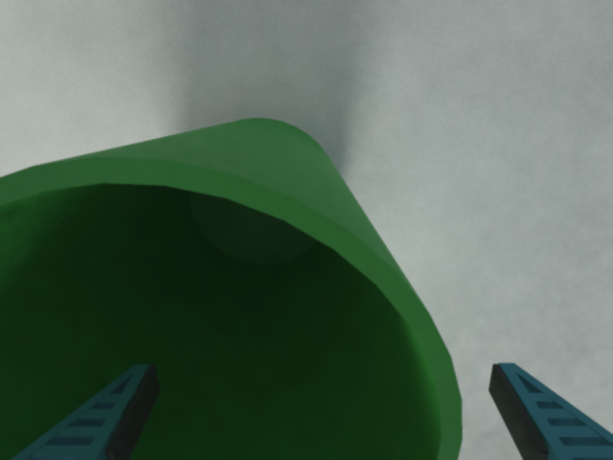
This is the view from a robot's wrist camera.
1. Estimate how far the surface at 428,89 lies from the cup at 217,304 in the physical scene. In metres, please.
Roughly 0.104 m.
2. Okay, the surface at 428,89 versus the surface at 78,319: which one's closer to the camera?
The surface at 78,319, I think.
3. How far from the camera would you say the cup at 217,304 is (metres)?
Roughly 0.151 m from the viewpoint.
4. What's the length of the vector from the surface at 605,6 to the surface at 157,300 (metres)?
Straight line: 0.170 m.
